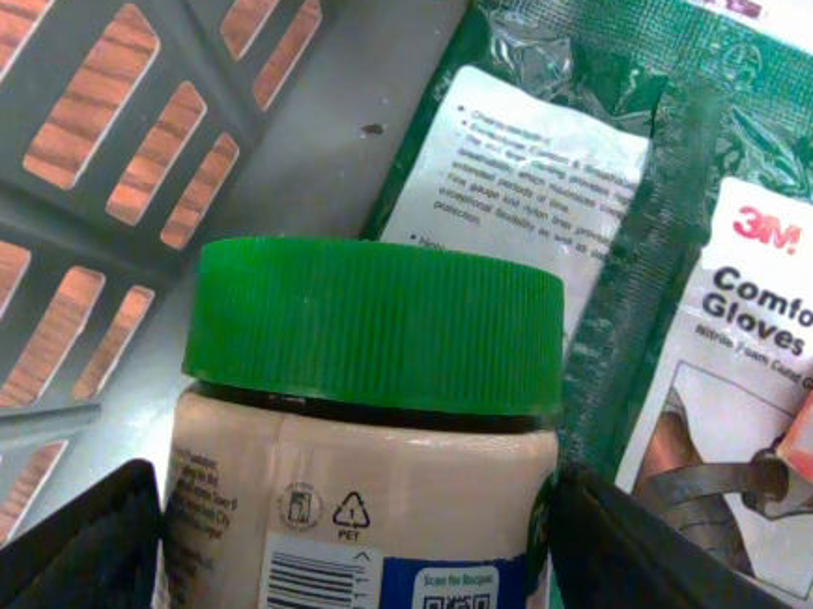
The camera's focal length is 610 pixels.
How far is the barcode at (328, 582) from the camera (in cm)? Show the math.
True size ≈ 1.4 cm
Edges: (264, 574), (377, 589)
Size in the image = sqrt((377 - 264)^2 + (589 - 574)^2) = 114 px
Distance from the camera = focal length * true size / size in the image = 610 * 1.4 / 114 = 7.5 cm
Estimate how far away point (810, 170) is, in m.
0.15
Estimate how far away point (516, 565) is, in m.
0.08
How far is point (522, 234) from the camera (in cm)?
14.7
